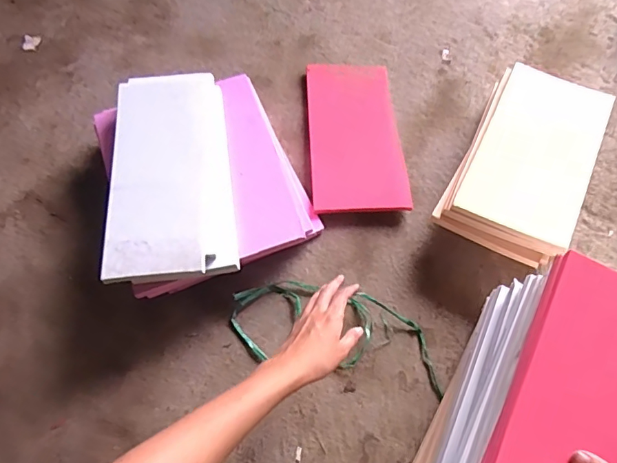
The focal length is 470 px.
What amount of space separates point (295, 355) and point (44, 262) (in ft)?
1.365

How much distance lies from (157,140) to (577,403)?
563 mm

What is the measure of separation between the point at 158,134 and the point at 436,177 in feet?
1.346

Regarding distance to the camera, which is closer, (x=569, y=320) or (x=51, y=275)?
(x=569, y=320)

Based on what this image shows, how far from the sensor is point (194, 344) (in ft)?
2.087

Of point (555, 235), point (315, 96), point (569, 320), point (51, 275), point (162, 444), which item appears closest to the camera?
point (162, 444)

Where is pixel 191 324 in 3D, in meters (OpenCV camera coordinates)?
(-0.154, 0.124, 0.642)

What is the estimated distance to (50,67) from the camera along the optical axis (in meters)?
0.853

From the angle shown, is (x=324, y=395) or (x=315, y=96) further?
(x=315, y=96)

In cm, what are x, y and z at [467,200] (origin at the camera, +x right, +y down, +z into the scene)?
(23.2, -4.5, 67.5)

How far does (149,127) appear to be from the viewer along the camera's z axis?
0.652 metres

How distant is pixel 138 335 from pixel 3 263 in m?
0.222

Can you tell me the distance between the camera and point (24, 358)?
0.632 m

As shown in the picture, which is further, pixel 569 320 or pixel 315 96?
pixel 315 96

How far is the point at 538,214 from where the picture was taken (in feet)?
2.041

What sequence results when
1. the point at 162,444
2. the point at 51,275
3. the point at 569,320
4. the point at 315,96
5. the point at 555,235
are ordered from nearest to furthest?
the point at 162,444
the point at 569,320
the point at 555,235
the point at 51,275
the point at 315,96

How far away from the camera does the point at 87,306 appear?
2.103 ft

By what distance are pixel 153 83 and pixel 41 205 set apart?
0.784 ft

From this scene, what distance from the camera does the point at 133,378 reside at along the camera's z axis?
620 mm

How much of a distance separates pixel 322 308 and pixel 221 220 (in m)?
0.183

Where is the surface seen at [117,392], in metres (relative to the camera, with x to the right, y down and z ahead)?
(-0.238, 0.201, 0.614)

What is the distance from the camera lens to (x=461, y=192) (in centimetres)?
68.4

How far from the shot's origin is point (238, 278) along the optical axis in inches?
25.92
